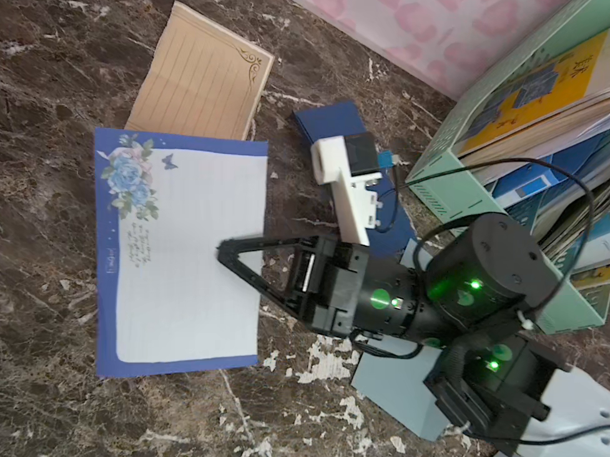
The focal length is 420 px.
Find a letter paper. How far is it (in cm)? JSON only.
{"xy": [182, 256], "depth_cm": 31.8}
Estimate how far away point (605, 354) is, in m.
0.72
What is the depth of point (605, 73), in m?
0.48
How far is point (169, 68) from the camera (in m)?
0.50
